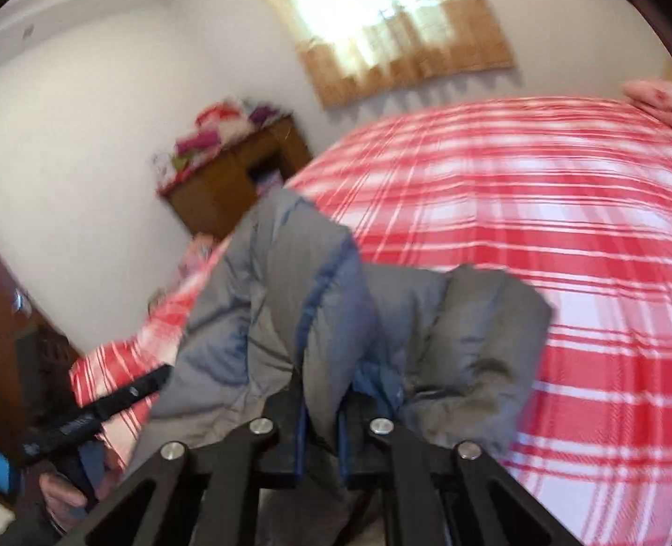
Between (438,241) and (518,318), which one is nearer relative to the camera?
(518,318)

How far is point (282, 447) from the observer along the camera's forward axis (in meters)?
0.069

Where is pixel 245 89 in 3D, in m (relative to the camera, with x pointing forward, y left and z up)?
(2.169, 0.799, 1.725)

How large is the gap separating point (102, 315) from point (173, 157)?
4.006ft

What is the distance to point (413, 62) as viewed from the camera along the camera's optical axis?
1515mm

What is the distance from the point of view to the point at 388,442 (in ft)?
0.221

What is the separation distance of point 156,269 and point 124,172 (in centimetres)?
77.7

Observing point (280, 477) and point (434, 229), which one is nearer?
point (280, 477)

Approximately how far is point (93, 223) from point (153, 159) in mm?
612

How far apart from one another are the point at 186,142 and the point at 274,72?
1.006m

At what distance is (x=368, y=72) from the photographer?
1699 millimetres

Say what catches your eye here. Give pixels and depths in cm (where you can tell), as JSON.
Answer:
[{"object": "bed", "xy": [559, 241], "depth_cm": 24.8}, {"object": "jacket", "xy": [325, 316]}]

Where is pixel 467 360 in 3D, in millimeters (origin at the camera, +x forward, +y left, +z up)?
(132, -69, -44)

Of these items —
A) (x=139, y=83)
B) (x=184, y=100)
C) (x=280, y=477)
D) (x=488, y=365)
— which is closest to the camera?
(x=280, y=477)

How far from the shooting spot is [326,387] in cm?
9.2

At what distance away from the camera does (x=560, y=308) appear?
0.197 metres

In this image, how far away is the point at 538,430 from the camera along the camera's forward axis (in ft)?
0.454

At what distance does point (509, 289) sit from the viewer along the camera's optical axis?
0.151m
